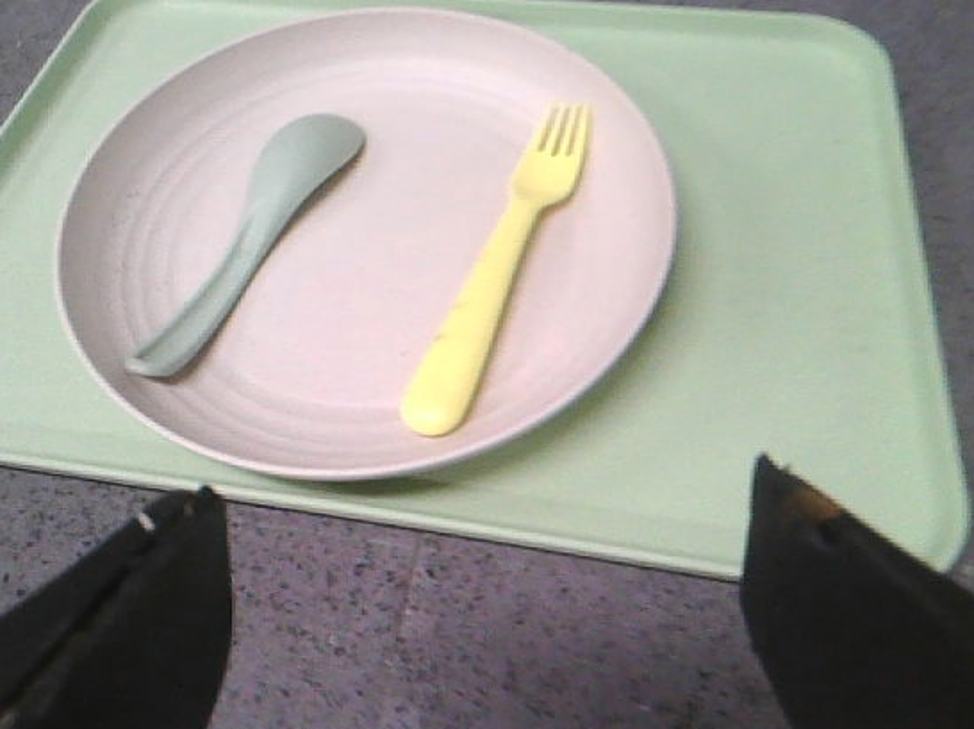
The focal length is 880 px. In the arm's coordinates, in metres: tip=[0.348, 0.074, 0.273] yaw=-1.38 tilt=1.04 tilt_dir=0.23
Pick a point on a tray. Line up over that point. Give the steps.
Tray: pixel (787, 344)
Where the gripper would land: below the image
Gap right in the image: about 0.097 m
Gap up in the image: about 0.134 m
Image right, in the arm's axes = (cos(yaw), sin(yaw)) = (cos(-1.38), sin(-1.38)) = (0.190, -0.982)
Image up, in the arm's axes = (-sin(yaw), cos(yaw)) = (0.982, 0.190)
Move = gap right * image right + gap up * image up = 0.097 * (0.190, -0.982) + 0.134 * (0.982, 0.190) = (0.150, -0.070) m
New position = tip + move = (0.348, 0.074) + (0.150, -0.070) = (0.498, 0.004) m
Distance to move = sqrt(0.150^2 + (-0.070)^2) = 0.166 m
Lined up to begin with (within 0.02 m)? 0.166 >= 0.02, so no
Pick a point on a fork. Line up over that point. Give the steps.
Fork: pixel (446, 376)
Where the gripper would land: below the image
Gap right in the image: about -0.022 m
Gap up in the image: about 0.120 m
Image right, in the arm's axes = (cos(yaw), sin(yaw)) = (cos(-1.38), sin(-1.38)) = (0.190, -0.982)
Image up, in the arm's axes = (-sin(yaw), cos(yaw)) = (0.982, 0.190)
Move = gap right * image right + gap up * image up = -0.022 * (0.190, -0.982) + 0.120 * (0.982, 0.190) = (0.114, 0.044) m
New position = tip + move = (0.348, 0.074) + (0.114, 0.044) = (0.462, 0.118) m
Distance to move = sqrt(0.114^2 + 0.044^2) = 0.122 m
Lined up to begin with (within 0.02 m)? 0.122 >= 0.02, so no
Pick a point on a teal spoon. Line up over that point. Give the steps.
Teal spoon: pixel (313, 148)
Where the gripper would land: below the image
Gap right in the image: about -0.075 m
Gap up in the image: about 0.228 m
Image right, in the arm's axes = (cos(yaw), sin(yaw)) = (cos(-1.38), sin(-1.38)) = (0.190, -0.982)
Image up, in the arm's axes = (-sin(yaw), cos(yaw)) = (0.982, 0.190)
Move = gap right * image right + gap up * image up = -0.075 * (0.190, -0.982) + 0.228 * (0.982, 0.190) = (0.210, 0.117) m
New position = tip + move = (0.348, 0.074) + (0.210, 0.117) = (0.558, 0.191) m
Distance to move = sqrt(0.210^2 + 0.117^2) = 0.240 m
Lined up to begin with (within 0.02 m)? 0.240 >= 0.02, so no
